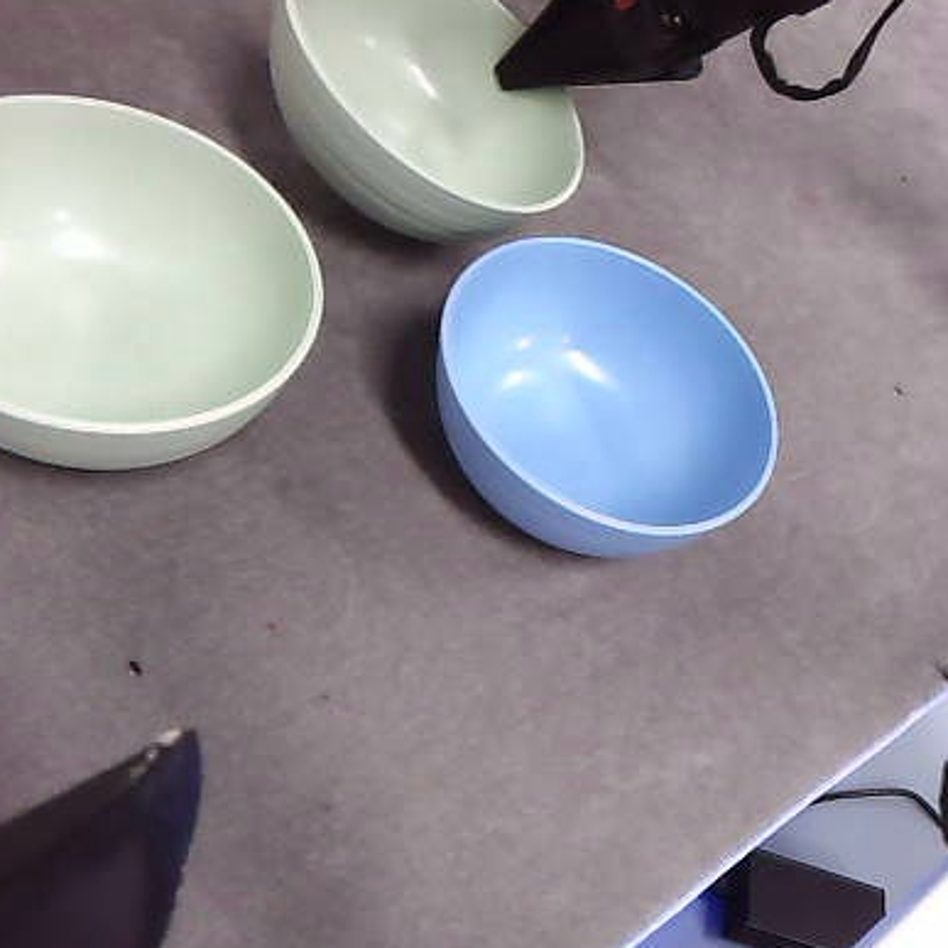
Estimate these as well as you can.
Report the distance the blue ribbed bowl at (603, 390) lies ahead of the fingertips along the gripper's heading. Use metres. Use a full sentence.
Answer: The forward distance from the fingertips along the gripper's axis to the blue ribbed bowl at (603, 390) is 0.354 metres.
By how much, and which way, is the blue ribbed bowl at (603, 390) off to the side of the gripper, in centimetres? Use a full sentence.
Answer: For the fingers to line up with the blue ribbed bowl at (603, 390), the hand should shift 1.1 centimetres to the right.
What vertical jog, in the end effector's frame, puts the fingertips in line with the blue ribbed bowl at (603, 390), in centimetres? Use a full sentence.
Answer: In the gripper frame, the vertical correction needed to align with the blue ribbed bowl at (603, 390) is 3.5 centimetres down.
